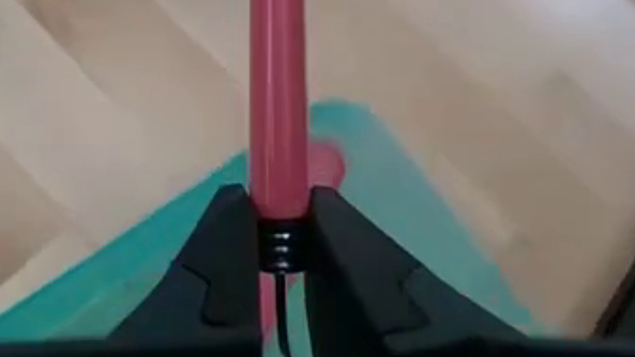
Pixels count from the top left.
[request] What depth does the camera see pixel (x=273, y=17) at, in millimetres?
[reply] It's about 94 millimetres away.
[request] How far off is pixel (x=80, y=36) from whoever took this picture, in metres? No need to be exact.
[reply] The depth is 0.25 metres.
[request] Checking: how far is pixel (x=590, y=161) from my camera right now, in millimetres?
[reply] About 318 millimetres.
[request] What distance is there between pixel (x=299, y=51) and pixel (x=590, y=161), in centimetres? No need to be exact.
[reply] Around 26 centimetres, point to point.
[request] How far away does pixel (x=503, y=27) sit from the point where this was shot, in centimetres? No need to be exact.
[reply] 33 centimetres.
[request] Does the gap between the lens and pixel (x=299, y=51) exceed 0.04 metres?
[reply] Yep.
